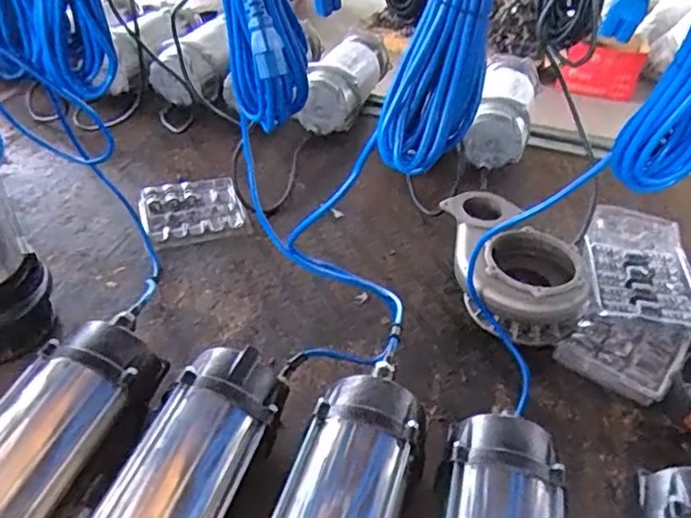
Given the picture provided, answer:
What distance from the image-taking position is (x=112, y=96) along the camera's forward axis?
4.377ft

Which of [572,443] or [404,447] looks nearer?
[404,447]

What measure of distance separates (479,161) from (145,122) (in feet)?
2.30

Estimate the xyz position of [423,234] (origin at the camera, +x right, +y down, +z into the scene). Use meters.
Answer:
(0.131, -0.041, 0.998)

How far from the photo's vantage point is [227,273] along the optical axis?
92.1 cm

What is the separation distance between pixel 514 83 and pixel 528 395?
2.269 feet

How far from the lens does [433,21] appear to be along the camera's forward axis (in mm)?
483

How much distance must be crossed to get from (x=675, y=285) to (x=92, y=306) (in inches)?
33.26

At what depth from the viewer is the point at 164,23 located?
1.29 m

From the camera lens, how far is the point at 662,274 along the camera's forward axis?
34.56 inches

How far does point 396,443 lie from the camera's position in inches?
22.70

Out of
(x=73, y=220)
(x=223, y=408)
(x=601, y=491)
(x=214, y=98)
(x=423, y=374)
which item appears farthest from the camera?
(x=214, y=98)

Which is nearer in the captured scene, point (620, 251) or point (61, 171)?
point (620, 251)

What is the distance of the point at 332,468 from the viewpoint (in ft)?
1.86

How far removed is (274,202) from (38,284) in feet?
1.38

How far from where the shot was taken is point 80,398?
2.004ft

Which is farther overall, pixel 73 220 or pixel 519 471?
pixel 73 220

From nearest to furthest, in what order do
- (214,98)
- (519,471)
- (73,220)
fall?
(519,471) → (73,220) → (214,98)

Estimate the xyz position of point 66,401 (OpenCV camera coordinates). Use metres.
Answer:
(-0.284, 0.145, 0.606)

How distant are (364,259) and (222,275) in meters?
0.23

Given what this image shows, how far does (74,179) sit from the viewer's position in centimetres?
111.3

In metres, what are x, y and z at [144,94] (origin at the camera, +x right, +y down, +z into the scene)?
(-0.436, -0.358, 1.295)

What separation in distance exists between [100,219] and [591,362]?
80.3 centimetres
